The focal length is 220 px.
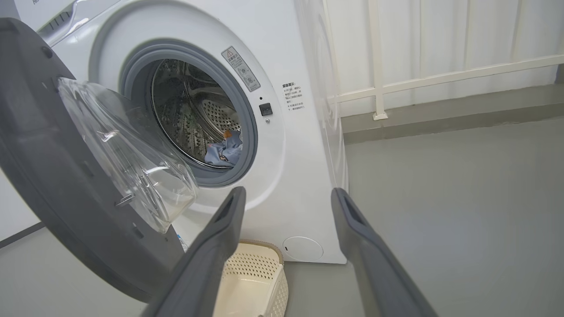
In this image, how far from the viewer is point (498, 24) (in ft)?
2.63

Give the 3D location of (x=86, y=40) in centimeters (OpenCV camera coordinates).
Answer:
(-37.2, -22.4, 39.3)

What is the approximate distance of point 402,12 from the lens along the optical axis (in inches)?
33.61

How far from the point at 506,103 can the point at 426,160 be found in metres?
0.48

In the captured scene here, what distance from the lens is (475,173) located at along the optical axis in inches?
27.81

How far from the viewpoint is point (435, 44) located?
0.89 metres

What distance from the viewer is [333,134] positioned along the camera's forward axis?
19.59 inches

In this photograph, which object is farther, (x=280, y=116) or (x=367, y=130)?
(x=367, y=130)

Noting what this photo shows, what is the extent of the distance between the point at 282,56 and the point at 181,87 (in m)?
0.50

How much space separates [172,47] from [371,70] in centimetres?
87.8

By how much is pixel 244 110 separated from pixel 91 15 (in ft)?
1.05

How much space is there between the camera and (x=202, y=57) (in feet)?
1.21

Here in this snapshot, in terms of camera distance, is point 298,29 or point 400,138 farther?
point 400,138

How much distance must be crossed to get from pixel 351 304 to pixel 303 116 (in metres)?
0.42

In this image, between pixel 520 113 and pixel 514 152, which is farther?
pixel 520 113

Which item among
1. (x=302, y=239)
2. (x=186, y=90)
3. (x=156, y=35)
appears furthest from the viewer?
(x=186, y=90)

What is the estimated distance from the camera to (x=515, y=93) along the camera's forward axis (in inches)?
36.88

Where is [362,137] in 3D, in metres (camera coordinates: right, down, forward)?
(0.402, -0.100, 1.062)

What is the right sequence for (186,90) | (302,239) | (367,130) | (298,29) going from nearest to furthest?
(298,29), (302,239), (186,90), (367,130)

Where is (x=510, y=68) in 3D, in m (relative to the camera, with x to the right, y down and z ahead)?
(0.965, -0.377, 0.852)

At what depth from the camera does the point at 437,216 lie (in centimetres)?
60.4

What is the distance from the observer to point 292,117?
14.57 inches

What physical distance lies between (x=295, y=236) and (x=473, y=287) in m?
0.39
